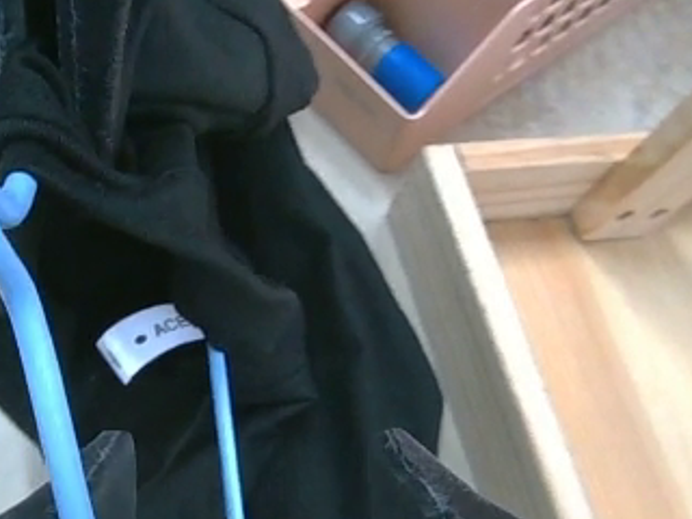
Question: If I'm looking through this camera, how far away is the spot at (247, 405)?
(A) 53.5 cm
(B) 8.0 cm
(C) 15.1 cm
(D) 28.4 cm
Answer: D

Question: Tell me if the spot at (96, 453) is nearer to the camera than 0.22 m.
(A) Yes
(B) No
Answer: A

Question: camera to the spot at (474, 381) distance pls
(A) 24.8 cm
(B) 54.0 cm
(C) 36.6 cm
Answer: C

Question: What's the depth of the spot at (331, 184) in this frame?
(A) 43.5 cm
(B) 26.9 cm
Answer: A

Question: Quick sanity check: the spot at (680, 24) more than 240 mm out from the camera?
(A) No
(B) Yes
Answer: B

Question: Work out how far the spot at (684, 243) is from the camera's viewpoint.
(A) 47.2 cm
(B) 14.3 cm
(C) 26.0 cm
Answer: A

